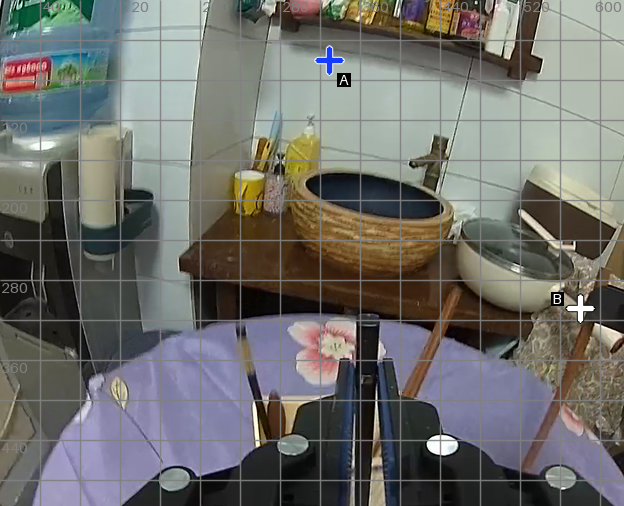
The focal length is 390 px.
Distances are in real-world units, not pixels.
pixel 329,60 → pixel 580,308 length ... 913 mm
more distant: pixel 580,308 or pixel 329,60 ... pixel 329,60
